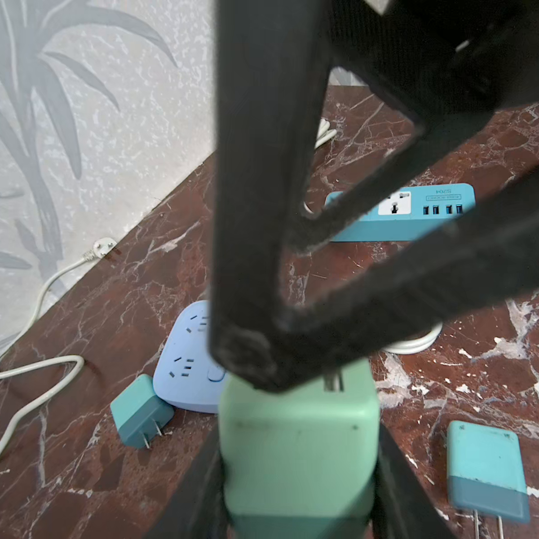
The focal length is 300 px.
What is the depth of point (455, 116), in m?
0.100
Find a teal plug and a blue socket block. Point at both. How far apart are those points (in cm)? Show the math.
Teal plug: pixel (140, 412), depth: about 27.2 cm
Blue socket block: pixel (421, 206), depth: about 32.0 cm
Offset across the image: about 32.6 cm
Depth offset = 32.0 - 27.2 = 4.8 cm
Total distance = sqrt(offset across the image^2 + depth offset^2) = sqrt(32.6^2 + 4.8^2) = 33.0 cm
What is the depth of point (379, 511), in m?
0.078
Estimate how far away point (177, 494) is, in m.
0.066
